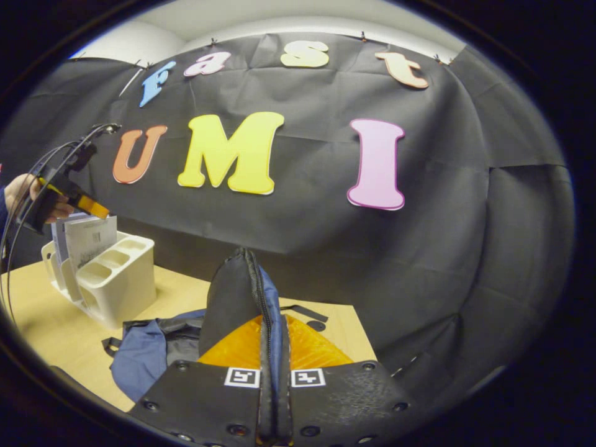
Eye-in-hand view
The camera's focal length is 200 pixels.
**How far do you reckon the white desk bookshelf at (117, 282) is from the schoolbag at (151, 347)?**
The distance from the white desk bookshelf at (117, 282) to the schoolbag at (151, 347) is 6.5 in.

**Give the 3D distance separating pixel (176, 139) and pixel (419, 340).**
The estimated distance from pixel (419, 340) to pixel (176, 139) is 49.2 in.

**How far into the scene is the schoolbag at (151, 347), counting from the camera?**
The schoolbag at (151, 347) appears at a camera distance of 9.3 in.

